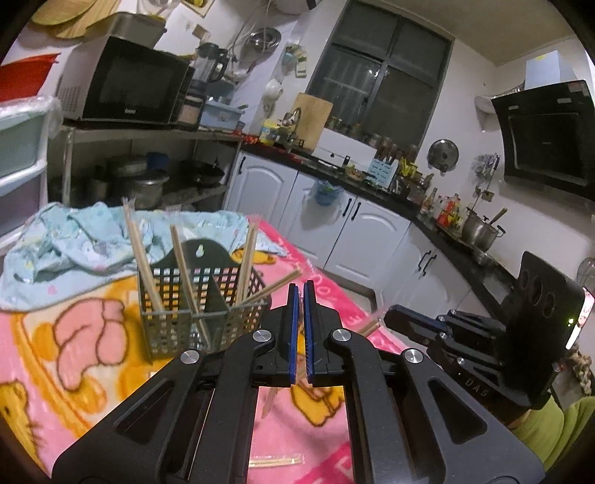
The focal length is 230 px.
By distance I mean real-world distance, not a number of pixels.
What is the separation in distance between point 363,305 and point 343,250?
42.7cm

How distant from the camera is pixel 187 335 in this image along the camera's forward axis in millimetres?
253

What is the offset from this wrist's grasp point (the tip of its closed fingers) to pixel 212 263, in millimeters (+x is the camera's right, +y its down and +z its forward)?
(-120, 2, 179)

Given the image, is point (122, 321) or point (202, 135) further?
point (202, 135)

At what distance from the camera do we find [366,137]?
5.963ft

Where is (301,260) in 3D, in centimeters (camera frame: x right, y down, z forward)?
(1.2, 6.7, 67.4)

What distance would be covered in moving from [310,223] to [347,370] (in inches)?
58.45

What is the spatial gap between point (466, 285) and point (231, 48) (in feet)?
6.44

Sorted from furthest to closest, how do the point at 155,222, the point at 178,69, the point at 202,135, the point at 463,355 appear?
the point at 202,135
the point at 178,69
the point at 155,222
the point at 463,355

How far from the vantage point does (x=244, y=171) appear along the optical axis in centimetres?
149.2

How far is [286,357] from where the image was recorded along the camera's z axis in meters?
0.07

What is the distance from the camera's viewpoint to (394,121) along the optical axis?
1.76 meters

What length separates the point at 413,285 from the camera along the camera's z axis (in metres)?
1.11

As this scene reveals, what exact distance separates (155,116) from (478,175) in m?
2.21

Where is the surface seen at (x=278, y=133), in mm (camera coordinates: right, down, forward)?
(-151, -836, 1717)

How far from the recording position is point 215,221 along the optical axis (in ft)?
2.18

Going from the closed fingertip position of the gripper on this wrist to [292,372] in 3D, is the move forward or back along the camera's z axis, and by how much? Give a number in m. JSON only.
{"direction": "back", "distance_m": 0.068}

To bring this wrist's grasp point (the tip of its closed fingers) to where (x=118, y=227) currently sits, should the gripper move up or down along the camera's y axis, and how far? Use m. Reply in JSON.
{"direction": "up", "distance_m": 0.056}

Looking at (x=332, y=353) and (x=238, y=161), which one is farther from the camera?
(x=238, y=161)

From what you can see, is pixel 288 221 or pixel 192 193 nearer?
pixel 192 193

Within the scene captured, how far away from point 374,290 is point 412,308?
0.60 meters

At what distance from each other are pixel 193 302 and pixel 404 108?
7.286ft

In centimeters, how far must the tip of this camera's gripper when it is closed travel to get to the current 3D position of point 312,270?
51.4

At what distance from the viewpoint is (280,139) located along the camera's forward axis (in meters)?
1.88

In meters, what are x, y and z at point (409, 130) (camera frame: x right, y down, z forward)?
(1.023, -0.974, 1.745)

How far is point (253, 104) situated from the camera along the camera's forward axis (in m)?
1.56

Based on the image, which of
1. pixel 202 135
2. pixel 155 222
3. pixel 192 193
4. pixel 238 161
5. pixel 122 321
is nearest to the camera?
pixel 122 321
